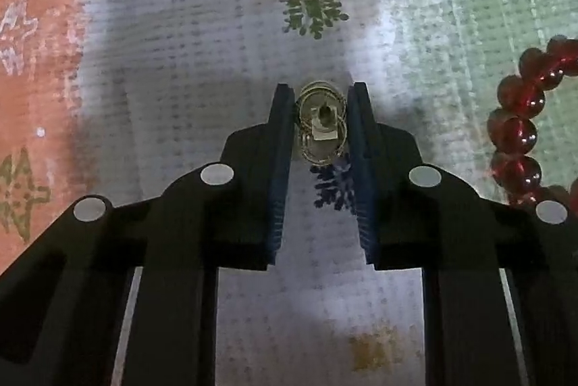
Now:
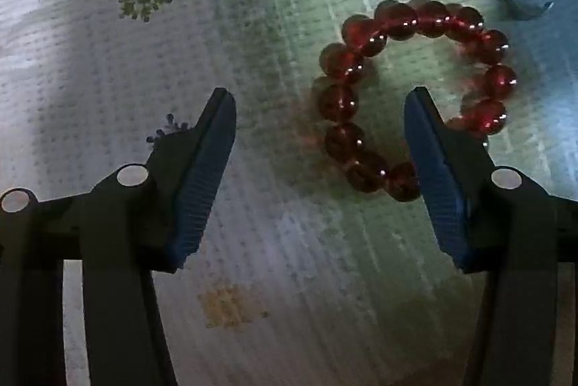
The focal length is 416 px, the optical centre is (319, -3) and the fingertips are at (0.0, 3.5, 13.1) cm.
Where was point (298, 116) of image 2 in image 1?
[476, 149]
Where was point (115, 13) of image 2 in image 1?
[277, 25]
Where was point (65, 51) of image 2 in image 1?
[209, 63]
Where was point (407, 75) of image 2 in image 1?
[573, 110]
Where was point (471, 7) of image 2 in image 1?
out of view
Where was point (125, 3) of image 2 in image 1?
[290, 15]
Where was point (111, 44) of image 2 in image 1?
[270, 61]
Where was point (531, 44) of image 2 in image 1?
out of view
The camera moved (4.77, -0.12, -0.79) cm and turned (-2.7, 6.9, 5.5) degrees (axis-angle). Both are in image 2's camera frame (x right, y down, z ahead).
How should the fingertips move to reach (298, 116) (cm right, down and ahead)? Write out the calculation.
Same point in image 1: (476, 149)
Lens distortion: too large to triangulate
Depth by eye ≈ 13.7 cm
Right of the camera ≈ -0.7 cm
Down from the camera ≈ 4.1 cm
From the fingertips = (right, down, depth) − fingertips = (-0.7, 4.1, 13.7) − (0.0, 3.5, 13.1) = (-0.7, 0.6, 0.6) cm
Between the fingers? yes
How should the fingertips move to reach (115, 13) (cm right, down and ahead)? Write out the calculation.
Same point in image 1: (277, 25)
Lens distortion: too large to triangulate
Depth by eye ≈ 14.5 cm
Right of the camera ≈ -7.8 cm
Down from the camera ≈ 0.6 cm
From the fingertips = (right, down, depth) − fingertips = (-7.8, 0.6, 14.5) − (0.0, 3.5, 13.1) = (-7.8, -2.9, 1.4) cm
Between the fingers? no
